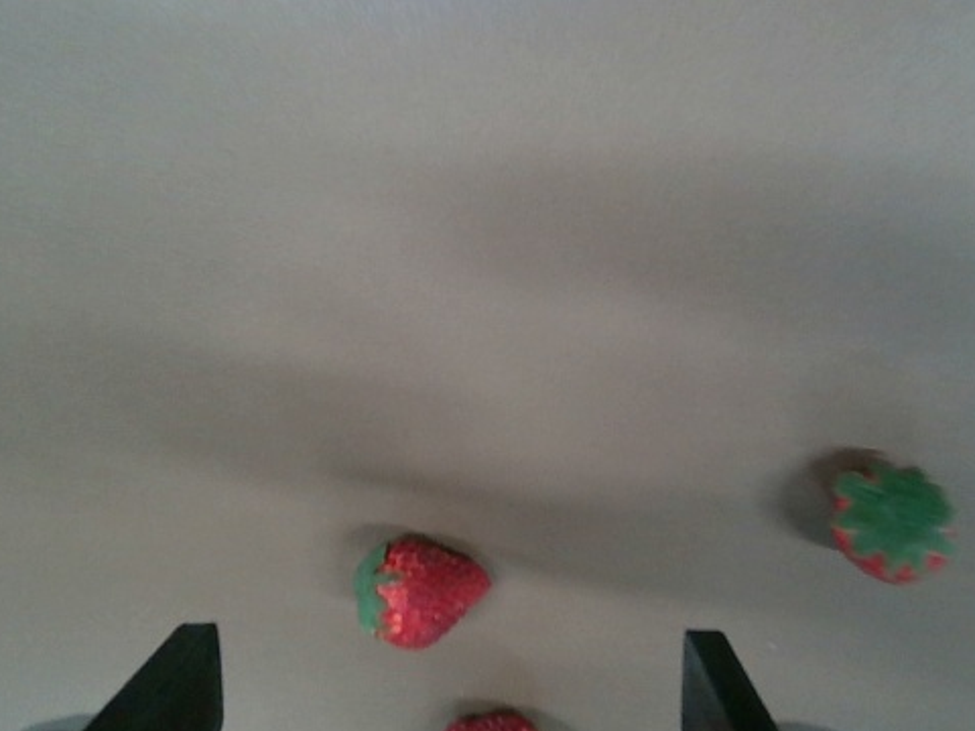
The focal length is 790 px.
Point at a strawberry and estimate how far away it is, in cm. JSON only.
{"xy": [417, 587], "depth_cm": 22.7}
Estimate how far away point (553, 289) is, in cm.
21.3
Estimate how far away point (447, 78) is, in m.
0.196
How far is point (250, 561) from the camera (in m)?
0.252
